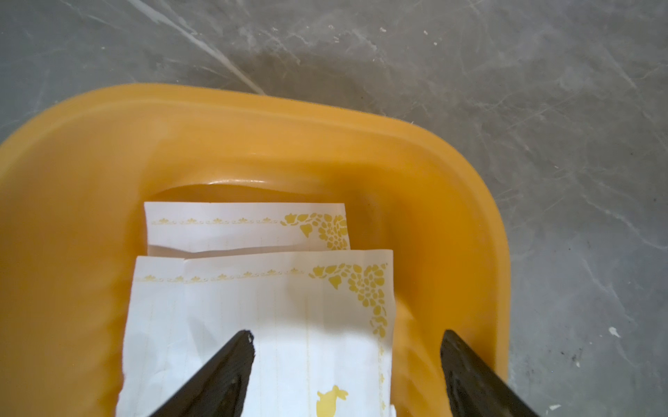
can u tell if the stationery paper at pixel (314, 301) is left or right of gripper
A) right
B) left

B)

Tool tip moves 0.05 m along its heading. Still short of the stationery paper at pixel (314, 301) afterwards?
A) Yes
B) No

B)

